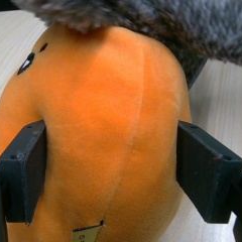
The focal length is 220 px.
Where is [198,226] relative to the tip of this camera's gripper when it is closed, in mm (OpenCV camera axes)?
(56, 60, 34)

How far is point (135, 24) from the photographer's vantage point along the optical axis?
0.100 metres

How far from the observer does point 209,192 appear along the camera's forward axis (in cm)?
7.5

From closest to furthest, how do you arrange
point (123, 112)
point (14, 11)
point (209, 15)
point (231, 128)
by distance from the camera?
point (123, 112) → point (209, 15) → point (231, 128) → point (14, 11)

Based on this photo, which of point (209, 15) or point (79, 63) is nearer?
point (79, 63)

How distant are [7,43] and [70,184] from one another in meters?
0.381

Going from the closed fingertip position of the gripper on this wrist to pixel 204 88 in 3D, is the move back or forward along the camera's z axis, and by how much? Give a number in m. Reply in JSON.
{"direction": "forward", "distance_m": 0.119}

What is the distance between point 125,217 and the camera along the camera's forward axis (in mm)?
79

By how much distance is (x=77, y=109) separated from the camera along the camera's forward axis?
0.258ft

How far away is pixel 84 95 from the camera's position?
0.075 meters

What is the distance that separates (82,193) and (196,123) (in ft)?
0.500

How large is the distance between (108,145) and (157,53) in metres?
0.040

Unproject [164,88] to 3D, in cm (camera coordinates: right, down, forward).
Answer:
(1.5, -1.2, 8.0)

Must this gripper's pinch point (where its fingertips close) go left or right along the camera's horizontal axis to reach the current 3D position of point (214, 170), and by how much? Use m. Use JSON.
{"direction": "right", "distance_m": 0.035}

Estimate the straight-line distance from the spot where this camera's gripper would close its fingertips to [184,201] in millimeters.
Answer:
83

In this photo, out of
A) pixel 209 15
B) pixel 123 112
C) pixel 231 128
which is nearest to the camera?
pixel 123 112

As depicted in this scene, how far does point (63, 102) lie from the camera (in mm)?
82

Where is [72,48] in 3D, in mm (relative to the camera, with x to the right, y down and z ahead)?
(-18, -27, 80)

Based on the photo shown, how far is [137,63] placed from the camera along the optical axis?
7.6cm

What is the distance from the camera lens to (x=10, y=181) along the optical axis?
0.061m

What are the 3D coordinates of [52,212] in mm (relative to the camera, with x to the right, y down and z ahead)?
(-26, 35, 80)

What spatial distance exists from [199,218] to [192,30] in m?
0.117

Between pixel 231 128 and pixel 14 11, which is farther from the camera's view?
pixel 14 11

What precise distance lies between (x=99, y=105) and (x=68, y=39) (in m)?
0.030

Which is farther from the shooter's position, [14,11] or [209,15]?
[14,11]

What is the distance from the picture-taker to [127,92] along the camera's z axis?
2.95 inches

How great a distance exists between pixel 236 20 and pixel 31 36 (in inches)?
14.11
